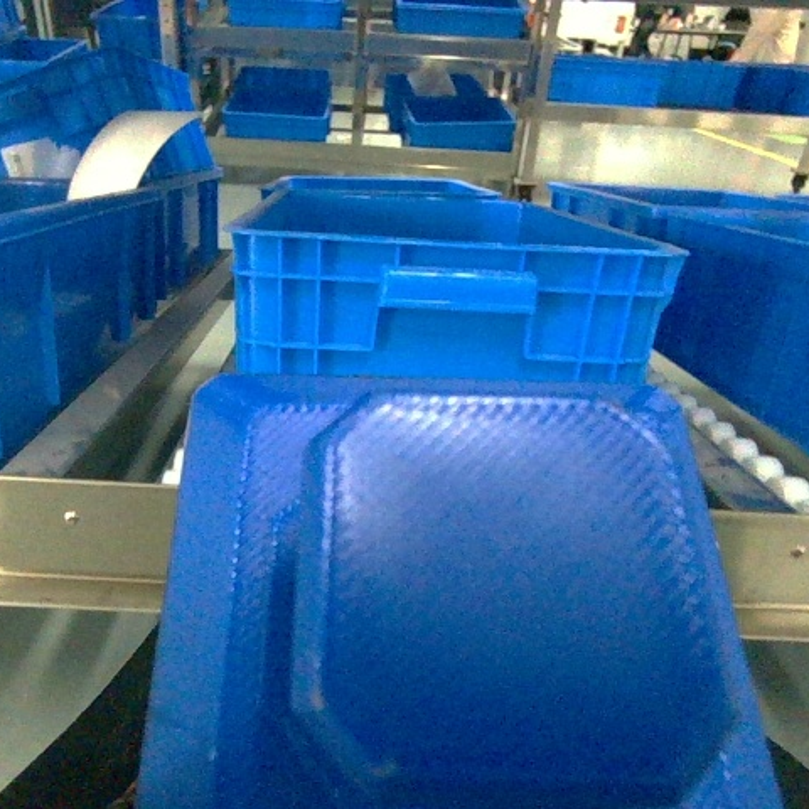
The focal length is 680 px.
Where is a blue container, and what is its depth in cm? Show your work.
Pixel: (381, 285)
Opposite edges: (236, 280), (671, 293)
Span in the image = √((671 − 236)² + (293 − 280)²) = 435 px
Real span ≈ 30.3 cm
Distance from the camera = focal length × real span / span in the image = 680 × 30.3 / 435 = 47.4 cm
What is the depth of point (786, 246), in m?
0.587
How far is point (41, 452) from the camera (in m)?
0.460
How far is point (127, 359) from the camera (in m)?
0.653
